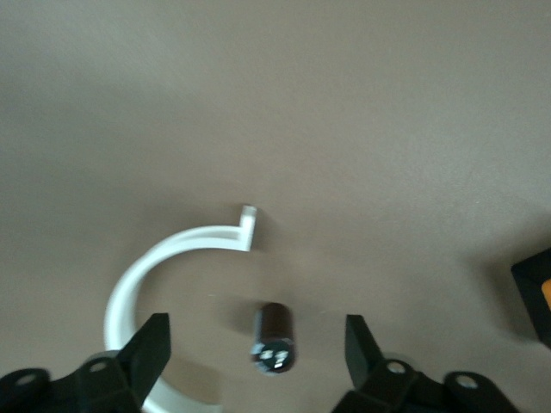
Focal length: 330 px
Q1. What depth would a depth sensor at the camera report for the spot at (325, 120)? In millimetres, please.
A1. around 228 millimetres

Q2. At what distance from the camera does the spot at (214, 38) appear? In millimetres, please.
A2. around 219 millimetres

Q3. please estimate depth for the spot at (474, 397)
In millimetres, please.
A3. around 92 millimetres

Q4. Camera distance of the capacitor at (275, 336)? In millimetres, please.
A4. around 215 millimetres

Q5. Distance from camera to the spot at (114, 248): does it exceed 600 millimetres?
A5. no

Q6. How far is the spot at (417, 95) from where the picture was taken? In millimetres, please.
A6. around 225 millimetres

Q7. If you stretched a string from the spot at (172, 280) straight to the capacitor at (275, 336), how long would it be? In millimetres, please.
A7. around 91 millimetres

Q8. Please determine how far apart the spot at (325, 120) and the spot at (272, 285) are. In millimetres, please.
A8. around 126 millimetres

